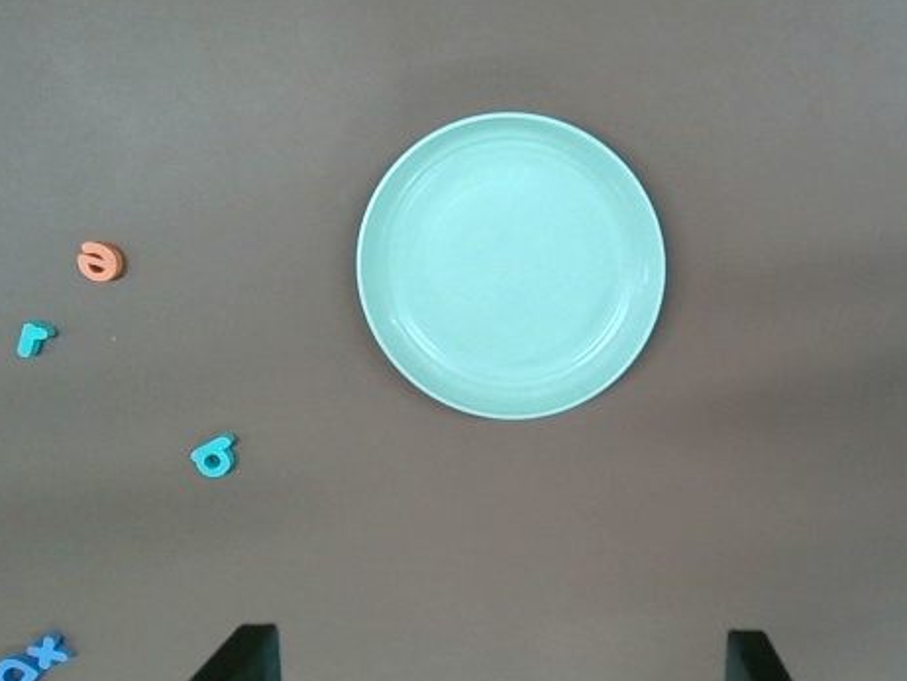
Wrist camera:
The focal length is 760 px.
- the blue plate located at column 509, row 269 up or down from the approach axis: Up.
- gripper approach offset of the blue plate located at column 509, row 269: 35.8 centimetres.
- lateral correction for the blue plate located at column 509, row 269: Left.
